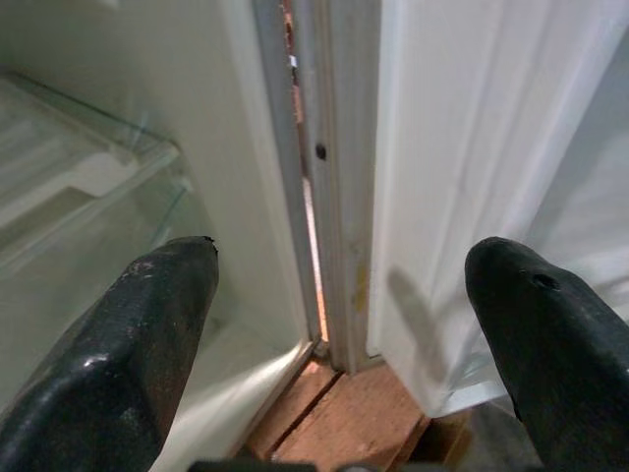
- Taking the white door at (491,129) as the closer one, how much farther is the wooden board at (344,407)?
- 261 mm
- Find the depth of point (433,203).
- 180 mm
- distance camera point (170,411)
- 73 mm
